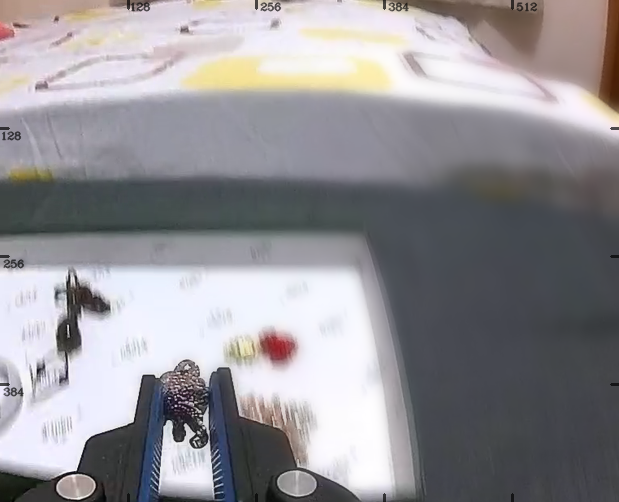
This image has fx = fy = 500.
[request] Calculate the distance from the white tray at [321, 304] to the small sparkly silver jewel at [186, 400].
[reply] 21.5 cm.
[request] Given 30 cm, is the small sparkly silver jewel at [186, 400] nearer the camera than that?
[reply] Yes.
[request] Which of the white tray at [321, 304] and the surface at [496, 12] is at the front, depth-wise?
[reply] The white tray at [321, 304].
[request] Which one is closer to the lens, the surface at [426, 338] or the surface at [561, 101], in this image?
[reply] The surface at [426, 338].
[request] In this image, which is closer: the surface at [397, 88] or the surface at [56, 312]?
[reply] The surface at [56, 312].
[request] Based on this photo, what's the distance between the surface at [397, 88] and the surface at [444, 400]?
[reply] 38.5 cm.
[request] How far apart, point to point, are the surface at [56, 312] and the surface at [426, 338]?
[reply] 25.1 cm.
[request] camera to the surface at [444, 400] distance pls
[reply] 27.1 cm.
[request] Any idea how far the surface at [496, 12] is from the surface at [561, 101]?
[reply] 138.3 cm.
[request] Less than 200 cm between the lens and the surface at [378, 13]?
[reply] Yes.
